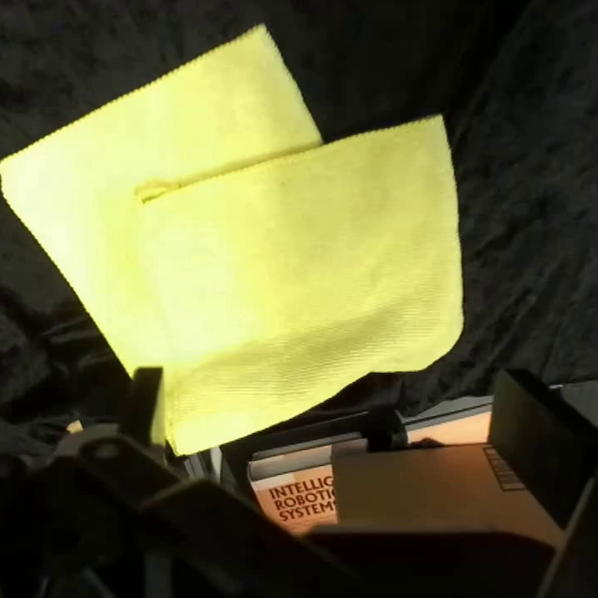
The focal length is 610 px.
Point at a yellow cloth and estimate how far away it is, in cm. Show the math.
Pixel: (251, 247)
Edges: (96, 322), (446, 143)
Size in pixels = sqrt((446 - 96)**2 + (322 - 143)**2) = 393 px
Real size ~ 20.3 cm
Depth = focal length * real size / size in pixels = 610 * 20.3 / 393 = 31.5 cm
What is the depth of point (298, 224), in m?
0.310
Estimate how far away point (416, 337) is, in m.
0.329
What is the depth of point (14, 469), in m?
0.107
